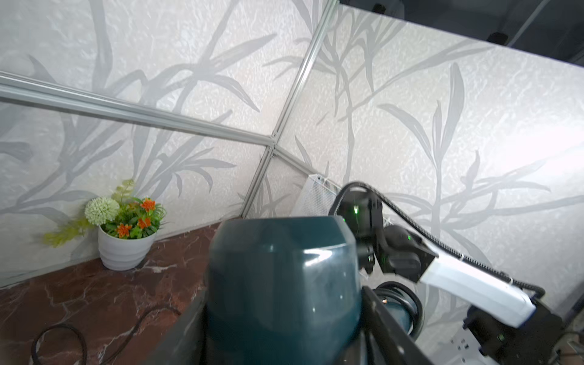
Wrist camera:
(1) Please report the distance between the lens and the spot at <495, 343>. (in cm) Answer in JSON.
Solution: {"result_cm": 35.7}
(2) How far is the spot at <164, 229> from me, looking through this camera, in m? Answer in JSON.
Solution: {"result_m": 0.703}
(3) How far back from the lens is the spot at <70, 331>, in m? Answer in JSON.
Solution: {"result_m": 0.399}
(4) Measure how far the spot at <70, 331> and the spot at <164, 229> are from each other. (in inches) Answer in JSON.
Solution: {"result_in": 12.9}
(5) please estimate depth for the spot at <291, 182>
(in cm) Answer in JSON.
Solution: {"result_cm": 92.6}
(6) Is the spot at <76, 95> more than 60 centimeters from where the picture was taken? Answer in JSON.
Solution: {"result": false}
